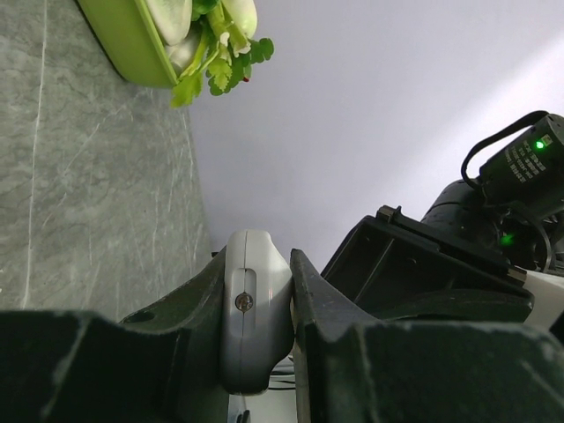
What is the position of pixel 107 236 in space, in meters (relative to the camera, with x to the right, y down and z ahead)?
(-0.191, 0.025, 0.377)

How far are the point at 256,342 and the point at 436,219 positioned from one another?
194mm

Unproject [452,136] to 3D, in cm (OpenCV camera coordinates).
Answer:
(36.5, -16.5, 72.8)

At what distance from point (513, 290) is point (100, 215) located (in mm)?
370

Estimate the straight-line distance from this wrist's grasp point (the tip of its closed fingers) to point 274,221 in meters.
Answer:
0.631

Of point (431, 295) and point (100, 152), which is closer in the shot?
point (431, 295)

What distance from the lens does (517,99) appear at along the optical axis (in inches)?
27.89

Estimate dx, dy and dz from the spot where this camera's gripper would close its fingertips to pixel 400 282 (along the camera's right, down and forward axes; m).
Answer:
(0.073, 0.021, 0.045)

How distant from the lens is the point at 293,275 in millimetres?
113

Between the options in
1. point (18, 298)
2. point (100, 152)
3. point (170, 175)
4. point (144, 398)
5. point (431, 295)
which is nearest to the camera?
point (144, 398)

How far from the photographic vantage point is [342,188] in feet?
2.488

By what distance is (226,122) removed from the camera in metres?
0.746

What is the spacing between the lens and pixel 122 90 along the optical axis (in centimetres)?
44.5

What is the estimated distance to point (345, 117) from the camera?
28.79 inches

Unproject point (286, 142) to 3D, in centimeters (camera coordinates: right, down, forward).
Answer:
(1.3, -15.4, 74.7)

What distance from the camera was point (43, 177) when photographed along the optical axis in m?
0.294

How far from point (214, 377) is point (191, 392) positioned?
0.072ft

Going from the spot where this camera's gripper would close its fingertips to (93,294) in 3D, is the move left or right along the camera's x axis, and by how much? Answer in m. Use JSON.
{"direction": "left", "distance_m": 0.182}

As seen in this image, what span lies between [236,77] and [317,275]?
44.2cm

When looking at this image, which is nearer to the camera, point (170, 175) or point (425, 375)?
point (425, 375)

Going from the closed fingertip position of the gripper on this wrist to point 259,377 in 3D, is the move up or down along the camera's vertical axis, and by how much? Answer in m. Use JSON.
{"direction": "down", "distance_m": 0.027}

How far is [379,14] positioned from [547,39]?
0.338m

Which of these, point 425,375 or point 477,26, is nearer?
point 425,375

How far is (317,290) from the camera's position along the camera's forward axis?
9.6cm

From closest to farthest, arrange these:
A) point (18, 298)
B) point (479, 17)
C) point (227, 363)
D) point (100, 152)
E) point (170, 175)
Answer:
point (227, 363), point (18, 298), point (100, 152), point (170, 175), point (479, 17)

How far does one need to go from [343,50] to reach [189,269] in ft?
1.748

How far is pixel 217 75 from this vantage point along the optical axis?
1.510ft
